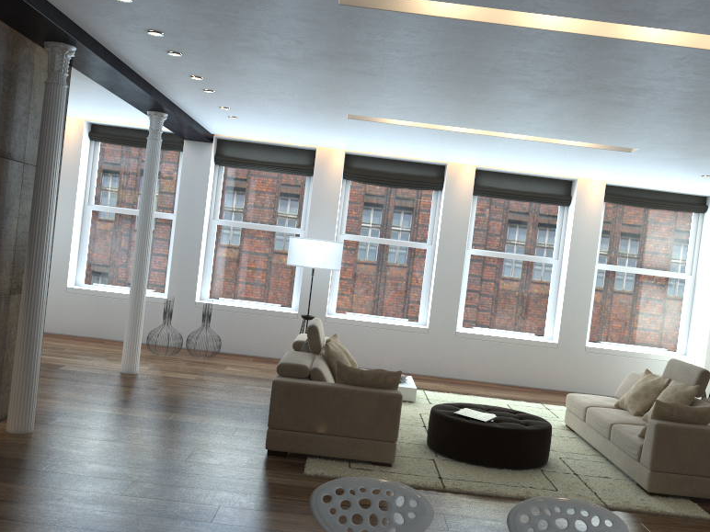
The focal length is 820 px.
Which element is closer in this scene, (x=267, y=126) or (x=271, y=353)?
(x=267, y=126)

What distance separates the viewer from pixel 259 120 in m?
9.44

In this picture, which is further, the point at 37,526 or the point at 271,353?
the point at 271,353

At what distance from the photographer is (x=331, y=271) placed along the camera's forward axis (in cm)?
1155

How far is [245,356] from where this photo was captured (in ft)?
37.4

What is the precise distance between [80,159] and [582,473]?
8039 millimetres

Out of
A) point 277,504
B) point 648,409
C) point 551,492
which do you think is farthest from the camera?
point 648,409

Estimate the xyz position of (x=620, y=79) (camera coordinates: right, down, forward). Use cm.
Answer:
(180, -127, 551)

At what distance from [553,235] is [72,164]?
6862 mm

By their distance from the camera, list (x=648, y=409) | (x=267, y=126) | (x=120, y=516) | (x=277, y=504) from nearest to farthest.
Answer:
(x=120, y=516), (x=277, y=504), (x=648, y=409), (x=267, y=126)

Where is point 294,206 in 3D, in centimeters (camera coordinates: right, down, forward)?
(-86, -86, 1176)

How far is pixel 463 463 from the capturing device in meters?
6.57

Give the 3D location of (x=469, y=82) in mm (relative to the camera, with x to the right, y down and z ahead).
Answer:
(864, -1387, 6150)

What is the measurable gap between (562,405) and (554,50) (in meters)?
6.19

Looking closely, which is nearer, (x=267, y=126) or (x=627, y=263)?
(x=267, y=126)

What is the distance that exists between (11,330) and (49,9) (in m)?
2.48

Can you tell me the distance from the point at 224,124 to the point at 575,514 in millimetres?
8063

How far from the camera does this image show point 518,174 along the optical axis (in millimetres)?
11633

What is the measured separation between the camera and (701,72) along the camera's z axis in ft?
16.7

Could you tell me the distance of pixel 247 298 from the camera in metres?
11.8

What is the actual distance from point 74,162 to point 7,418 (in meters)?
6.01

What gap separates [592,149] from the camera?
28.3ft

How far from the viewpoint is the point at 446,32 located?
193 inches
